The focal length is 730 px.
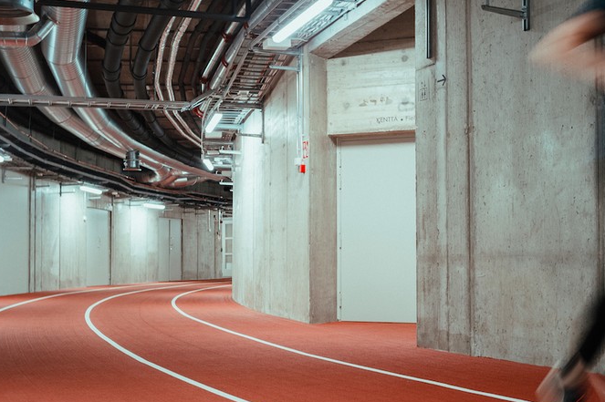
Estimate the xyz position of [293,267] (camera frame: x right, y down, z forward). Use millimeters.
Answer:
(-190, 1412, 15351)

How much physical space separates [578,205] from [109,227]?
33425 mm

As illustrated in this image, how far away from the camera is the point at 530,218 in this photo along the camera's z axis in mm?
8284

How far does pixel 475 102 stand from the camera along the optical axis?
30.4ft

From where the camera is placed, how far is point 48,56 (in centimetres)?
1452

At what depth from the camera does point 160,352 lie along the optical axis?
32.2 ft

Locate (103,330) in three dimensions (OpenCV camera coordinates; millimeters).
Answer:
(-3542, 2319, 13107)

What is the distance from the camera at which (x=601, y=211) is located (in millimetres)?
7380

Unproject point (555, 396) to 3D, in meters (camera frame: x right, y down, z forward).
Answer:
(1.53, 1.18, 4.25)

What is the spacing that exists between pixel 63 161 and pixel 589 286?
75.1 ft

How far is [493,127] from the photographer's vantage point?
898cm

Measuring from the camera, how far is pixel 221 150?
24.5 m

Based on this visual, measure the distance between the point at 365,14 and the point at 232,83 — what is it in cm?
511

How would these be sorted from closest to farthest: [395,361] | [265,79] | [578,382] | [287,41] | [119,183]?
[578,382], [395,361], [287,41], [265,79], [119,183]

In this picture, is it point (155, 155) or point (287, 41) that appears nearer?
point (287, 41)

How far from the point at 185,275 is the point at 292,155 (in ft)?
106

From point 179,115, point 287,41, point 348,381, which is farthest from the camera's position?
point 179,115

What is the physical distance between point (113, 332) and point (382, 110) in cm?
653

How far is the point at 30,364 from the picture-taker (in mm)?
8938

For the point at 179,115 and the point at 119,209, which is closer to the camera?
the point at 179,115

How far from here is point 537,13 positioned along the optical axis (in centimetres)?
848

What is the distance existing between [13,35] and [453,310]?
27.4ft

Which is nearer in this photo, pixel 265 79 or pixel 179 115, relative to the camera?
pixel 265 79
